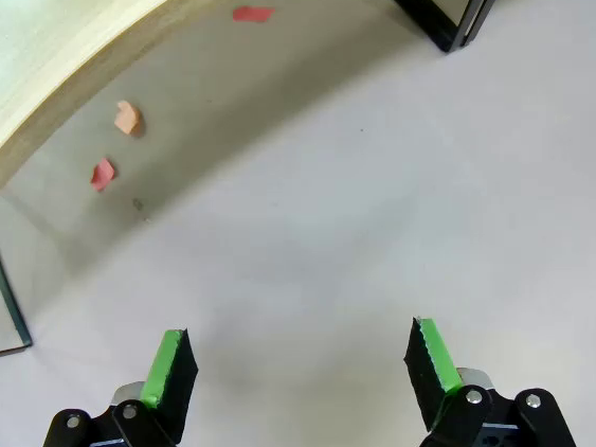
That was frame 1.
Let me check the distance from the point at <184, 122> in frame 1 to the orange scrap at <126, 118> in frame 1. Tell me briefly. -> approx 1.9 inches
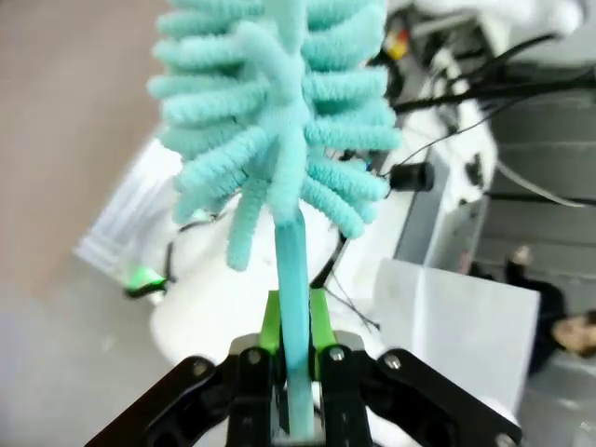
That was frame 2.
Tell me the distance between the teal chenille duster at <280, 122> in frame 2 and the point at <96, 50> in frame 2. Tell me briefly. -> Approximately 20.3 inches.
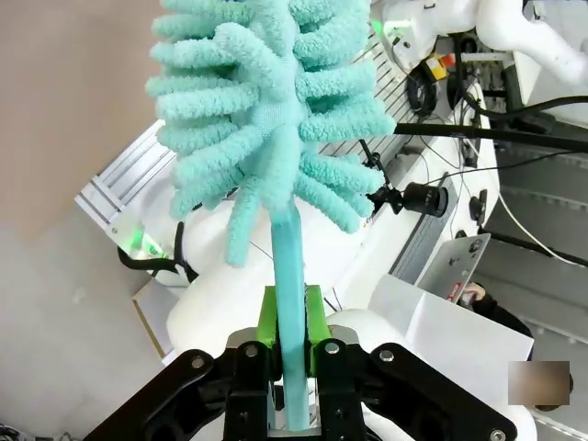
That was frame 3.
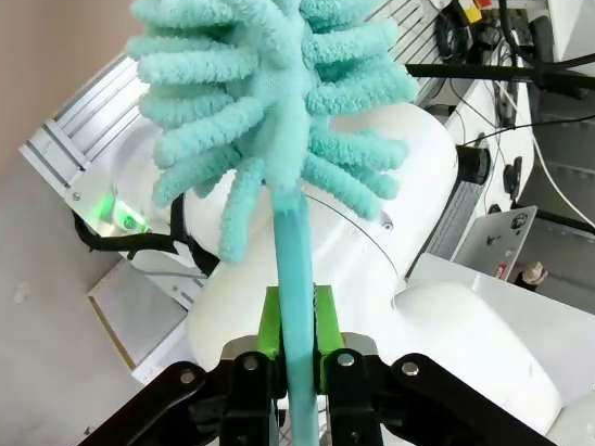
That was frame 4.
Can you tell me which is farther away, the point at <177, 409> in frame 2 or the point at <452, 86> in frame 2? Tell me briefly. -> The point at <452, 86> in frame 2, it's more distant.
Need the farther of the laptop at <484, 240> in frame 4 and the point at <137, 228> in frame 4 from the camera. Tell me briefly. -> The laptop at <484, 240> in frame 4, it's more distant.
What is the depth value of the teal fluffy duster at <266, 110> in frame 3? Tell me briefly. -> Roughly 3.4 inches from the viewpoint.
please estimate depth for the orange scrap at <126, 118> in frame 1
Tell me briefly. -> 10.2 inches from the camera.
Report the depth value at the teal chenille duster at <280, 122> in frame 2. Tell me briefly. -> Its depth is about 3.5 inches.
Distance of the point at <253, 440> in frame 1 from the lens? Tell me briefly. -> 8.9 inches, roughly.
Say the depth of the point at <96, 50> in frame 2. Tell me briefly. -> I'd say 16.2 inches.
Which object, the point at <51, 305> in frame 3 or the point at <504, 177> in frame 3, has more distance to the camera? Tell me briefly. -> The point at <504, 177> in frame 3 is further away.
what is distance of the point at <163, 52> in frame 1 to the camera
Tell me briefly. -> Its depth is about 10.3 inches.
